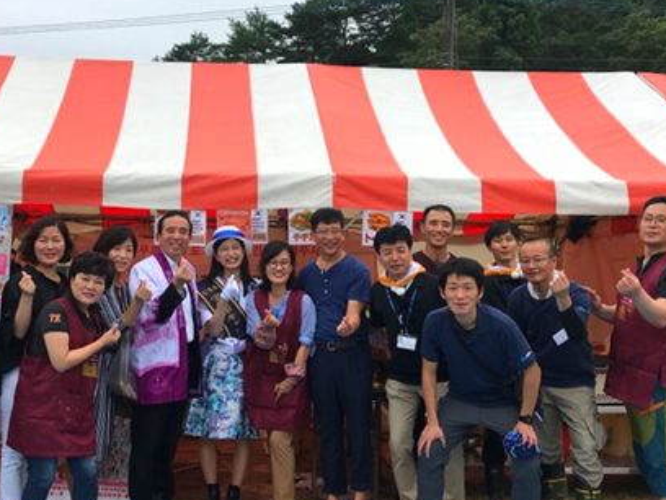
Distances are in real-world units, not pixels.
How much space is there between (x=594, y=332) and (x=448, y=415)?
3.55 meters

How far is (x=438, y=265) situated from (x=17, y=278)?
1.96 m

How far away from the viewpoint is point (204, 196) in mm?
3992

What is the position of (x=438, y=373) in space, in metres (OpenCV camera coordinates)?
(0.49, 0.57, 3.49)

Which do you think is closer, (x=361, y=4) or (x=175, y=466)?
(x=175, y=466)

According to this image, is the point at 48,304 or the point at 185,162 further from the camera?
the point at 185,162

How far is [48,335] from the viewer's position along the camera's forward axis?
2.93 metres

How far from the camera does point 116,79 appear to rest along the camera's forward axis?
525 centimetres

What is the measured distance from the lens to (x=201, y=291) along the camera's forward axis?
370cm

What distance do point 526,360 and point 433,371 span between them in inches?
15.7

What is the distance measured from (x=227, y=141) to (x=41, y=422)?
2.09 m

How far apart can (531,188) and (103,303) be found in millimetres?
2356

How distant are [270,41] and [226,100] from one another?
81.3 ft

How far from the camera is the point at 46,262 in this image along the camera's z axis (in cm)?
320

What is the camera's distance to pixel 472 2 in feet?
92.8

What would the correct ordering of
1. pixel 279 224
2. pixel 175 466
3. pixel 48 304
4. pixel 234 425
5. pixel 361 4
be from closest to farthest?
pixel 48 304 < pixel 234 425 < pixel 175 466 < pixel 279 224 < pixel 361 4

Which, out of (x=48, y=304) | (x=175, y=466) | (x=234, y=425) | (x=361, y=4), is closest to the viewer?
(x=48, y=304)

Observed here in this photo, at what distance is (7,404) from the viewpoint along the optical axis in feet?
10.7

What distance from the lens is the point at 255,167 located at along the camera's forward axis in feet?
13.5

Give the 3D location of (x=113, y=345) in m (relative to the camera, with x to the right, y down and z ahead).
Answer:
(-0.97, 0.42, 3.27)

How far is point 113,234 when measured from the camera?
11.0 ft

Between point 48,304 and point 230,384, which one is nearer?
point 48,304

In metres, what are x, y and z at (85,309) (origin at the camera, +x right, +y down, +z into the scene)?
(-1.04, 0.25, 3.11)
